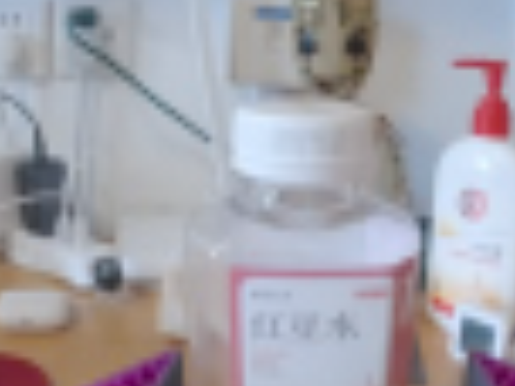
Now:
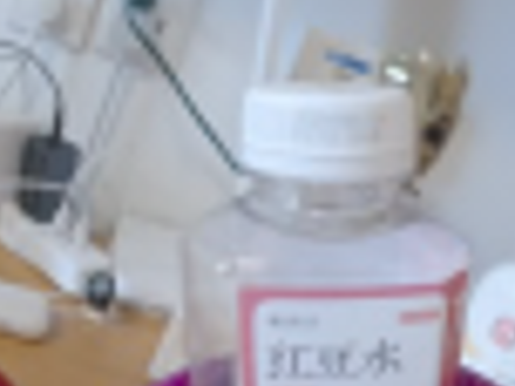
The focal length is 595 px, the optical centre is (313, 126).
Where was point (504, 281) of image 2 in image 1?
[461, 155]
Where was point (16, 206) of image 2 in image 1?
[24, 228]
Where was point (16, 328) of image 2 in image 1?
[39, 323]
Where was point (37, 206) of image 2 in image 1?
[39, 220]
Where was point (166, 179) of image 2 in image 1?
[153, 170]
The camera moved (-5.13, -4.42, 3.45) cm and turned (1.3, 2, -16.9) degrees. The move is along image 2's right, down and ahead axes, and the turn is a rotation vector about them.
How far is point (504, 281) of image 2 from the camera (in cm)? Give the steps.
Same point in image 1: (461, 155)
Lens distortion: too large to triangulate
Depth by eye ≈ 35.3 cm
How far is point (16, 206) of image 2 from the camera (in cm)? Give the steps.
Same point in image 1: (24, 228)
Lens distortion: too large to triangulate
Depth by eye ≈ 43.7 cm
